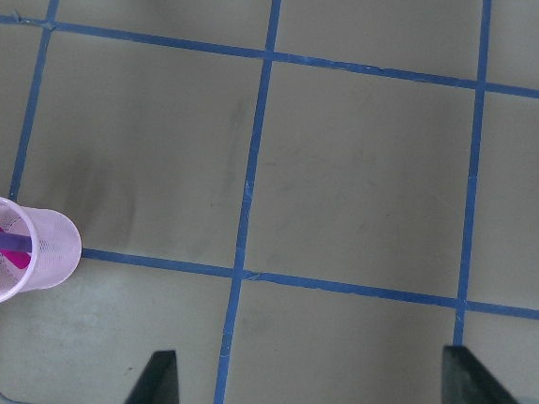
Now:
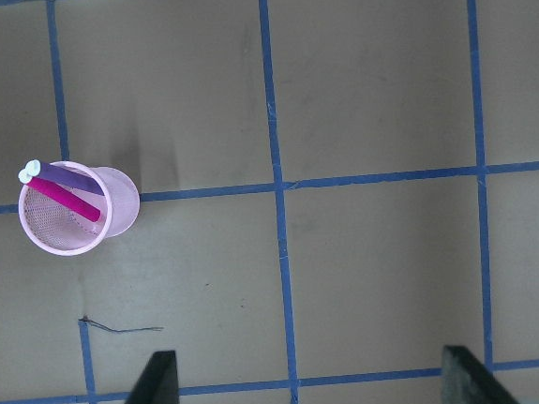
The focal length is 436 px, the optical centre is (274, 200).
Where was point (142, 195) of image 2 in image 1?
[85, 250]
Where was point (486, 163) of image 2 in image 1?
[468, 298]
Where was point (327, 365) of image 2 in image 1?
out of view
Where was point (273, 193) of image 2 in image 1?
[229, 280]
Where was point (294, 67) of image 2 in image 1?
[282, 152]
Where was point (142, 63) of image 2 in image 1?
[124, 111]
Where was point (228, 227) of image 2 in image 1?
[170, 307]
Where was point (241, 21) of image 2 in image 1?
[238, 93]
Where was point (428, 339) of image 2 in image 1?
out of view
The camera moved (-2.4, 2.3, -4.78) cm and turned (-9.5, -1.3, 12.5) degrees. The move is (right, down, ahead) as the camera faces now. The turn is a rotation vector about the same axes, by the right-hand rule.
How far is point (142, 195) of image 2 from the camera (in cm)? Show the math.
In image 1: (85, 250)
Lens distortion: small
Corrected for the turn = (85, 250) rotated by (9.5, 1.3, -12.5) degrees = (106, 216)
Shift in x = 106 - 142 = -36 px
Pixels from centre = 106 - 274 = -168 px
Depth = (focal length × move right - pixels from centre × move ahead) / shift = (436 × (-2.4) - (-168) × (-4.78)) / (-36) = (-1046.4 - 803.04) / (-36) = -1849.44 / (-36) = 51.4 cm
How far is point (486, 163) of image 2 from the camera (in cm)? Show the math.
In image 1: (468, 298)
Lens distortion: small
Corrected for the turn = (468, 298) rotated by (9.5, 1.3, -12.5) degrees = (486, 181)
Shift in y = 181 - 163 = 18 px
Pixels from centre = 181 - 200 = -19 px
Depth = (focal length × move down - pixels from centre × move ahead) / shift = (436 × 2.3 - (-19) × (-4.78)) / 18 = (1002.8 - 90.82) / 18 = 911.98 / 18 = 50.7 cm
